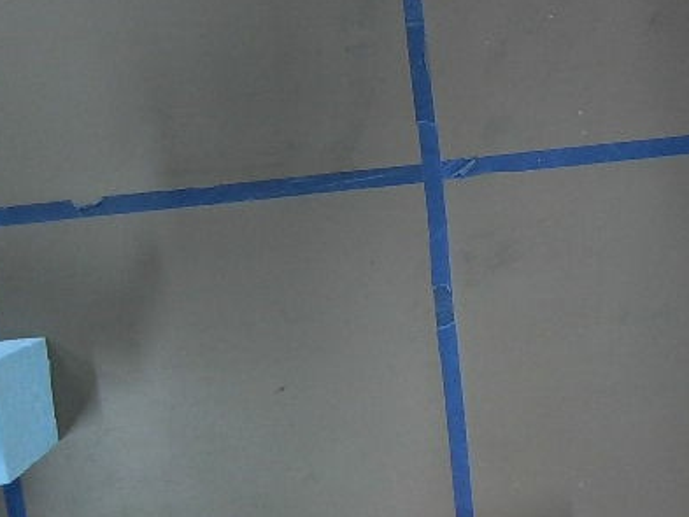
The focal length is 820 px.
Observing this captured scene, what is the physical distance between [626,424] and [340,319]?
168 millimetres

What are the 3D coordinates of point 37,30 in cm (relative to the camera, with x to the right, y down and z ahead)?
(-15.6, -11.6, 43.4)

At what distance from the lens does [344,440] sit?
0.450 metres

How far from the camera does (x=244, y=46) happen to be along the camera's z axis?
42.7 cm

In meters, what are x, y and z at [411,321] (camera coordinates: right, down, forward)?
(0.036, 0.034, 0.439)

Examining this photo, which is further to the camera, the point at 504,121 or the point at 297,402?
the point at 297,402

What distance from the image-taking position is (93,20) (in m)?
0.431

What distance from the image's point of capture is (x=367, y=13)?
0.420 metres

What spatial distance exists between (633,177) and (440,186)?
4.05 inches

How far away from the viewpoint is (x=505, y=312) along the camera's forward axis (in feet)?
1.427

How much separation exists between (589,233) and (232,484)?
23.8 cm

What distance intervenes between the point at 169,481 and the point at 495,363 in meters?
0.190

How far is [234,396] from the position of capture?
45.1 cm

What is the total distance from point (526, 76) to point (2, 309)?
0.303 m

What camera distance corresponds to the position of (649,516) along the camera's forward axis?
0.444 m

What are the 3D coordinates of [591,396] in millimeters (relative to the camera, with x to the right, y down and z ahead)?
(136, 76, 438)

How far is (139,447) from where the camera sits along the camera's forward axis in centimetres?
45.8

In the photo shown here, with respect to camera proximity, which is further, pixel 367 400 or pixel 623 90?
pixel 367 400

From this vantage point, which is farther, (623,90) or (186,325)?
(186,325)

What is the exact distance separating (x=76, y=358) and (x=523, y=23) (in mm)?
296

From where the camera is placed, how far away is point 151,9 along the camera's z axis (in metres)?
0.428
